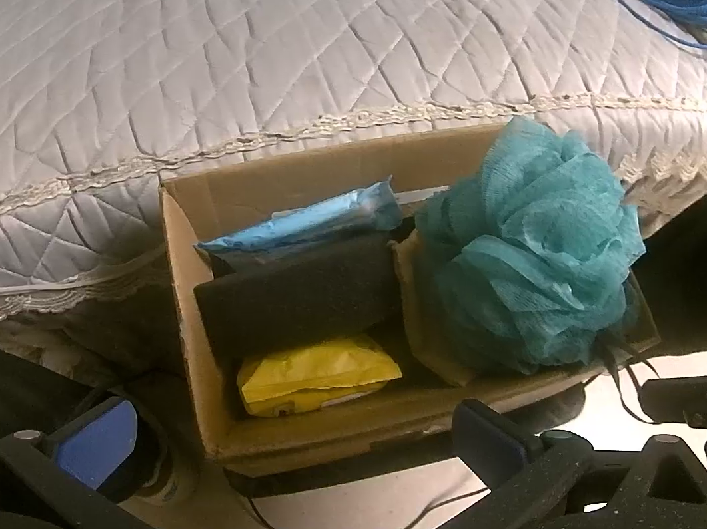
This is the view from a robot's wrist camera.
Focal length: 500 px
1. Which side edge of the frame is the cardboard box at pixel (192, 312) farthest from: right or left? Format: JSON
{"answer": "right"}
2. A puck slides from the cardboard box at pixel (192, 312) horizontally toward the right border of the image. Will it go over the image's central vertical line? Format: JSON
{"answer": "yes"}
